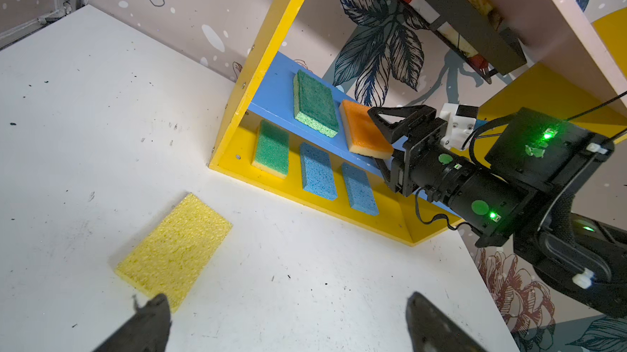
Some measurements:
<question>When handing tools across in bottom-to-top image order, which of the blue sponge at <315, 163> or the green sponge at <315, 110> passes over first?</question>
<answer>the blue sponge</answer>
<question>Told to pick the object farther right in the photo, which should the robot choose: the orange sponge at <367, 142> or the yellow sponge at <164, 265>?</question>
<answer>the orange sponge</answer>
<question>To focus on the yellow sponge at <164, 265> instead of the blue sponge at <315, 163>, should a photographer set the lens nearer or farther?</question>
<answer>nearer</answer>
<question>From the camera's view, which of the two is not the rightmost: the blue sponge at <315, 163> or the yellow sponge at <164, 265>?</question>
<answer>the yellow sponge</answer>
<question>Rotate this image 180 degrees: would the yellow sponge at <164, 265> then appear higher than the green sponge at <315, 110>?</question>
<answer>yes</answer>
